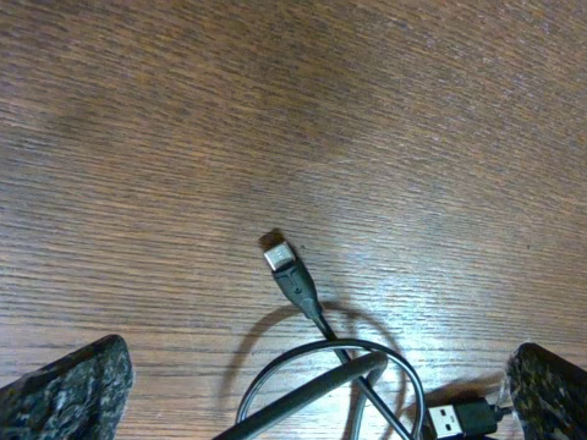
the surface at (388, 268) vs the surface at (192, 21) farther: surface at (388, 268)
the surface at (192, 21) ↔ the surface at (258, 82) distance (cm): 2.2
point-to-point distance the surface at (388, 268)–the surface at (432, 367) (cm): 5.6
the surface at (258, 82)/the surface at (579, 224) farther from lens: surface at (579, 224)
camera range to the surface at (432, 367) (cm): 16.4
